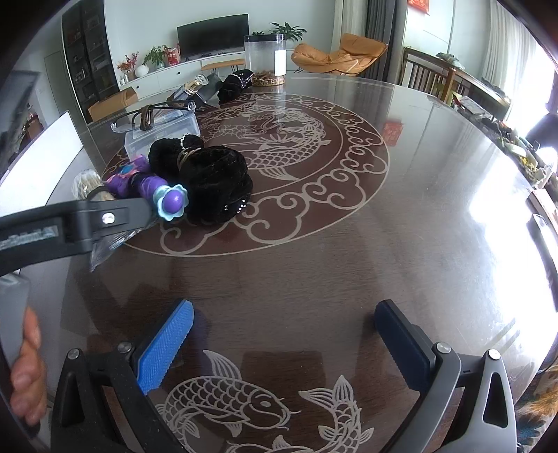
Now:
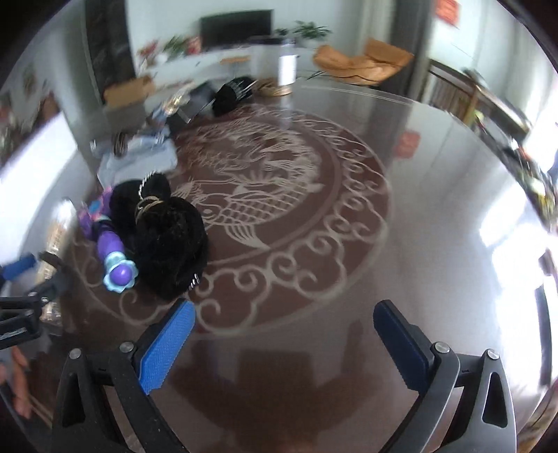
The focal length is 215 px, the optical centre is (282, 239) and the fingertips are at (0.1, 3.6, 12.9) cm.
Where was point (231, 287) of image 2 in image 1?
[276, 208]
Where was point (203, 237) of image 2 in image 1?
[246, 172]
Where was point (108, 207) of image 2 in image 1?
[145, 164]
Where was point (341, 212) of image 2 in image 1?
[350, 156]
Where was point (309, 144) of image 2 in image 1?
[312, 116]
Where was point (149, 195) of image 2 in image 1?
[190, 146]
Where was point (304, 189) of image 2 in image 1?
[317, 143]
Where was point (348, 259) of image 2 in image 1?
[363, 183]
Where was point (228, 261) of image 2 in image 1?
[268, 191]
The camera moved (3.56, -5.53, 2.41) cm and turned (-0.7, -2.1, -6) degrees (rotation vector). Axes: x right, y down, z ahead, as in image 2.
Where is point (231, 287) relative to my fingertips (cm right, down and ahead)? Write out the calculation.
Same point in image 1: (276, 208)
Lens distortion: small
With the camera's turn undone = (276, 208) rotated by (0.7, 2.1, 6) degrees = (287, 205)
Shift in y = 205 - 287 = -82 px
Pixels from centre = 205 - 239 = -34 px
Depth = (focal length · move down - pixels from centre · move ahead) / shift = (215 · (-5.53) - (-34) · 2.41) / (-82) = (-1188.95 - (-81.94)) / (-82) = -1107.01 / (-82) = 13.5 cm
Right of the camera ≈ -3.3 cm
Down from the camera ≈ 3.2 cm
Offset = (right, down, depth) - fingertips = (-3.3, 3.2, 13.5) - (0.1, 3.6, 12.9) = (-3.4, -0.4, 0.6) cm
If I closed now, would that point be between the fingertips? maybe
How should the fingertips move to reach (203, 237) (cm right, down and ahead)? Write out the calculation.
Same point in image 1: (246, 172)
Lens distortion: small
With the camera's turn undone = (246, 172) rotated by (0.7, 2.1, 6) degrees = (261, 166)
Shift in y = 166 - 237 = -71 px
Pixels from centre = 166 - 239 = -73 px
Depth = (focal length · move down - pixels from centre · move ahead) / shift = (215 · (-5.53) - (-73) · 2.41) / (-71) = (-1188.95 - (-175.93)) / (-71) = -1013.02 / (-71) = 14.3 cm
Right of the camera ≈ -5.5 cm
Down from the camera ≈ -0.1 cm
Offset = (right, down, depth) - fingertips = (-5.5, -0.1, 14.3) - (0.1, 3.6, 12.9) = (-5.6, -3.7, 1.4) cm
If I closed now, would that point be between the fingertips? no
